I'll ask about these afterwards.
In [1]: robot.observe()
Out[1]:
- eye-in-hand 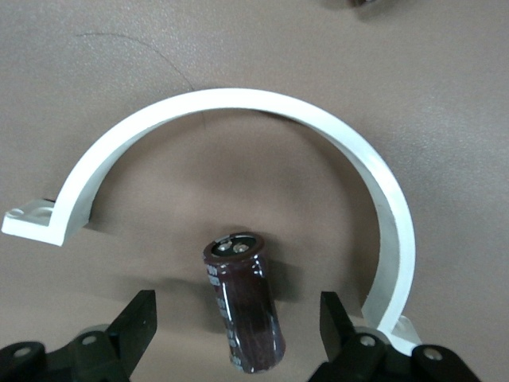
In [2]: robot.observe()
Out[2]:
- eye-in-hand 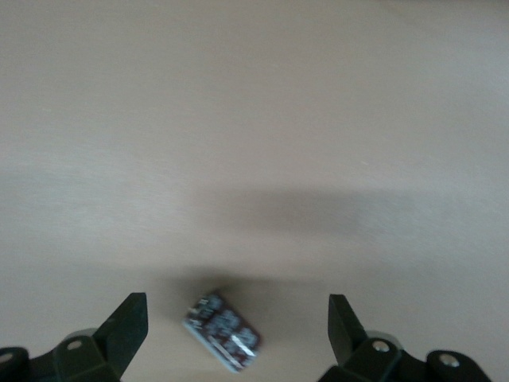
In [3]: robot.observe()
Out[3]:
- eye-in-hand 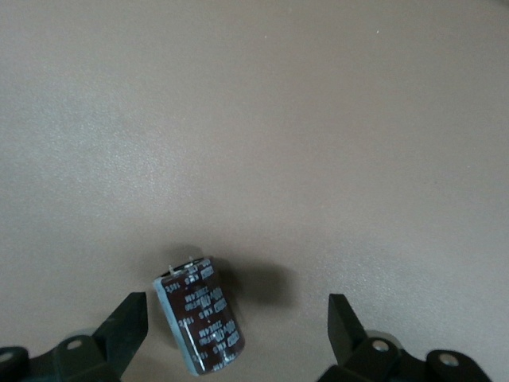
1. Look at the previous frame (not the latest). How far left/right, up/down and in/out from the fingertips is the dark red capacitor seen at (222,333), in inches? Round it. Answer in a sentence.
For the tool tip to get to the dark red capacitor seen at (222,333), move it 0 in left, 1 in down and 1 in forward.
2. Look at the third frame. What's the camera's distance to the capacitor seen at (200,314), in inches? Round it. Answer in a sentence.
The camera is separated from the capacitor seen at (200,314) by 5 in.
